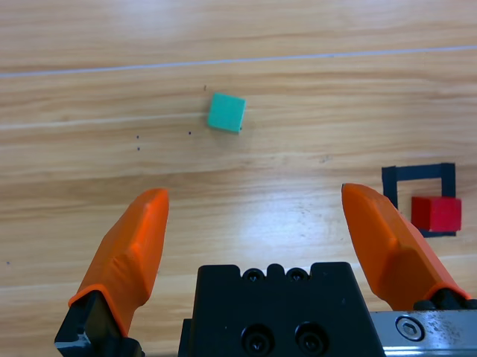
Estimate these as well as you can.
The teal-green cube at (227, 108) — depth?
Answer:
Maybe 35.0 cm.
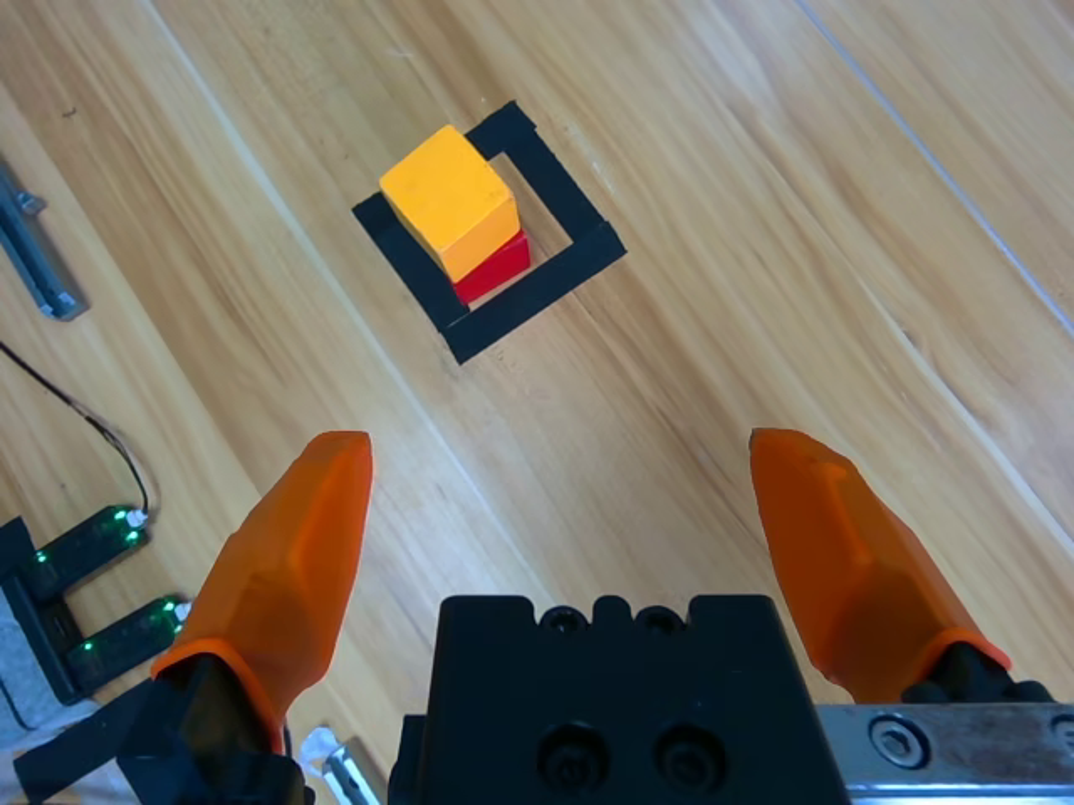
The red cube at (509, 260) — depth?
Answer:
Maybe 31.0 cm.
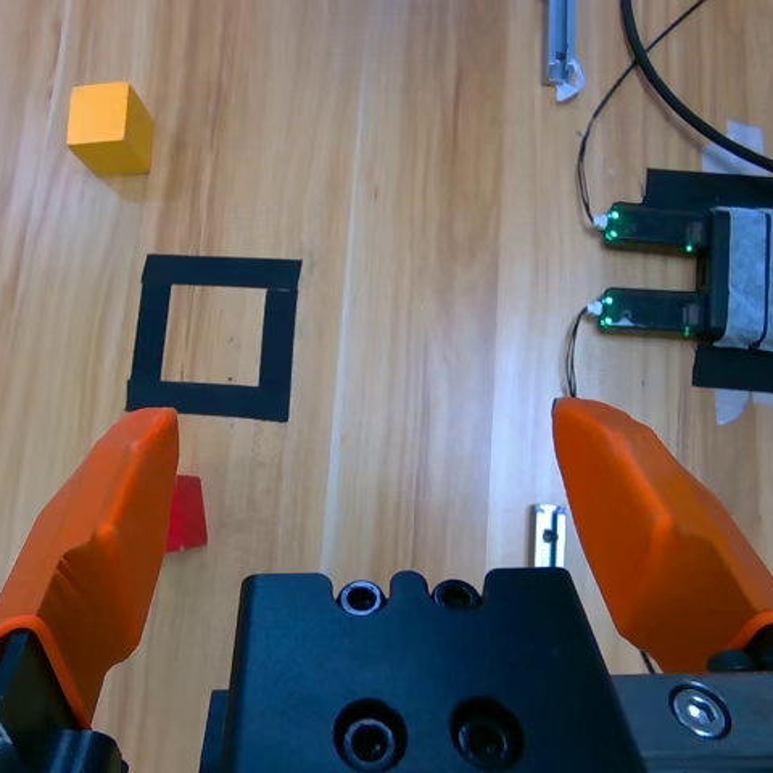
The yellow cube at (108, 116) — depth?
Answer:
Maybe 38.6 cm.
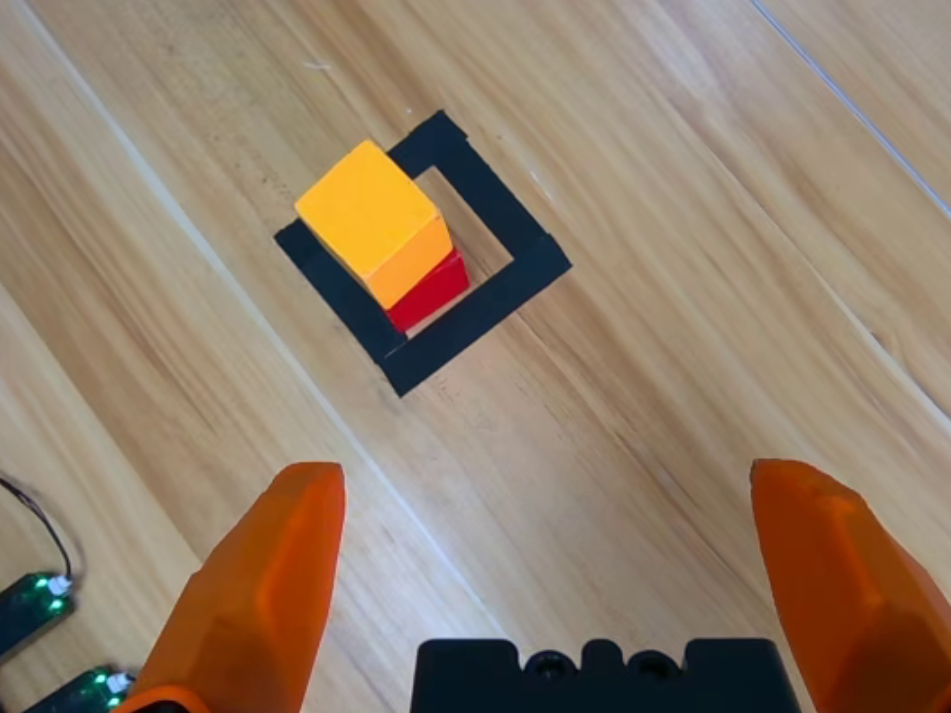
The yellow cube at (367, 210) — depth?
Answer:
Maybe 25.7 cm.
